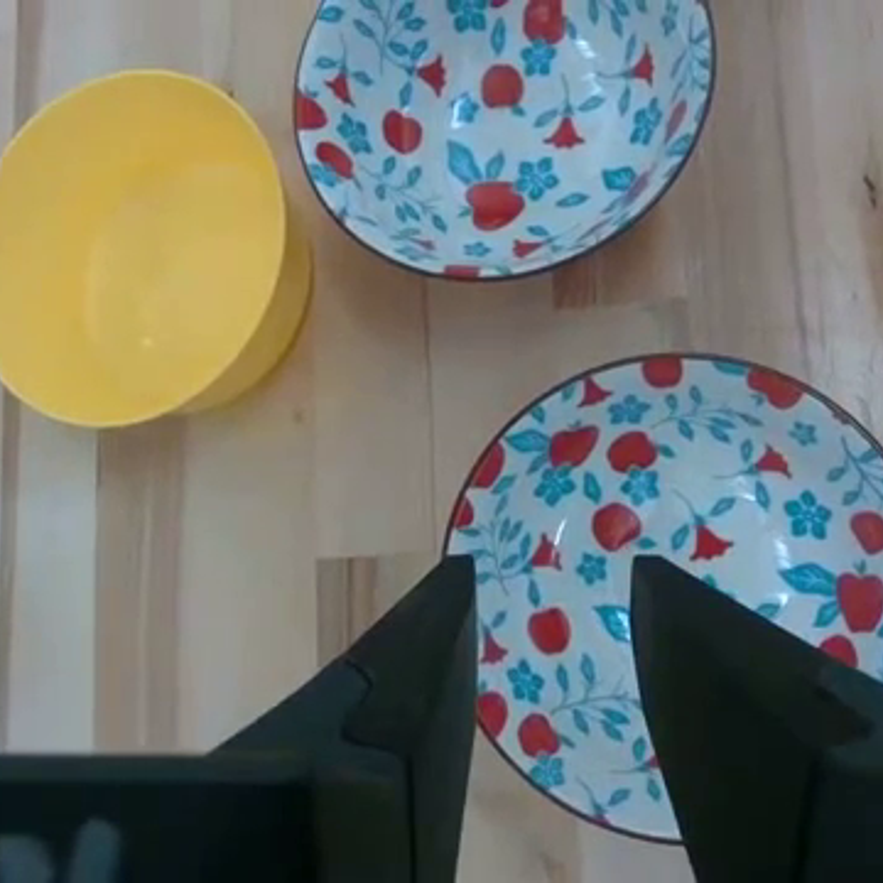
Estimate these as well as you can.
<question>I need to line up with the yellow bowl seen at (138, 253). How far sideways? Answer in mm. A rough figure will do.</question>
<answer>left by 141</answer>
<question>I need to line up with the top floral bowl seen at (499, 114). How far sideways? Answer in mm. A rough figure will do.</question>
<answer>left by 3</answer>
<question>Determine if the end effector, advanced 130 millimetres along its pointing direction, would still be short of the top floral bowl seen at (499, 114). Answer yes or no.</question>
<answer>Yes</answer>
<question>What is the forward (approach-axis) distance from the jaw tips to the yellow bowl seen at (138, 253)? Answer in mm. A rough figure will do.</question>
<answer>214</answer>
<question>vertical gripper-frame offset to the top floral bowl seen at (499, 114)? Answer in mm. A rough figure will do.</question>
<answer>up by 67</answer>
